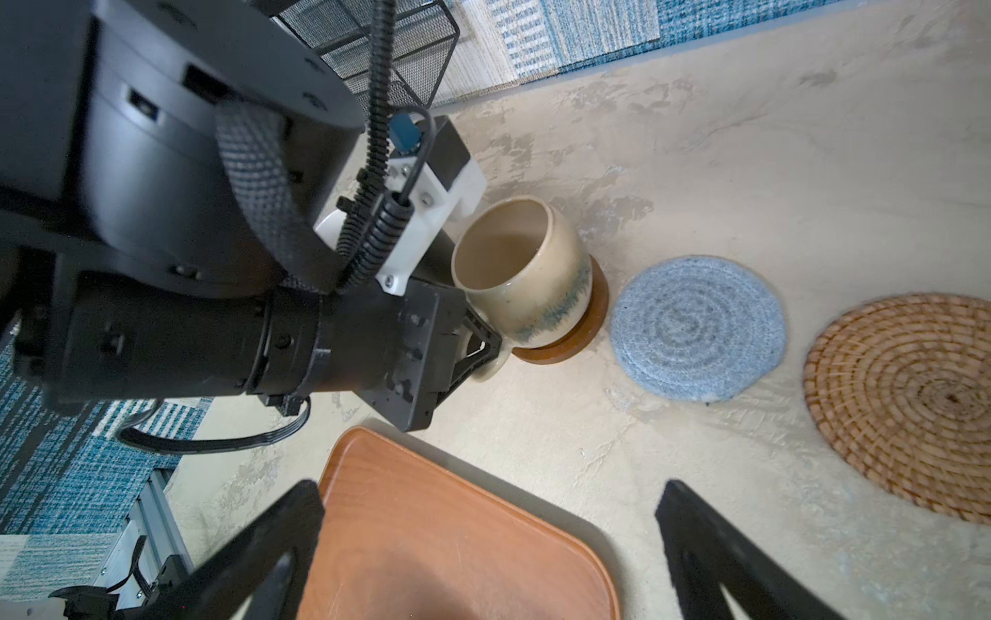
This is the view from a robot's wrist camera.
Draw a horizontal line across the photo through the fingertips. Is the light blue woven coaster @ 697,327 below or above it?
Above
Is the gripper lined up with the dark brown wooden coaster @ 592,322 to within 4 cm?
No
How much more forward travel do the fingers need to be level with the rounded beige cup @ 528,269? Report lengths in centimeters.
14.4 cm
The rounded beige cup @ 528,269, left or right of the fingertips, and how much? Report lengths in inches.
Right by 1.1 in
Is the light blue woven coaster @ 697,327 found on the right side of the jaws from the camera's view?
Yes
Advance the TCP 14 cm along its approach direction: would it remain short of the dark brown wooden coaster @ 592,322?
Yes
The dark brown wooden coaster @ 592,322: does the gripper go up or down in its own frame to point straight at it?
Down
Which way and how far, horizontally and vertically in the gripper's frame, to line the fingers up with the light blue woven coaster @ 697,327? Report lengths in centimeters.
Right by 15.0 cm / down by 3.7 cm
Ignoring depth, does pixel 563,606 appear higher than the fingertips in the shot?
No
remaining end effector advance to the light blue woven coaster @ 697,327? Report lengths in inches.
6.0 in
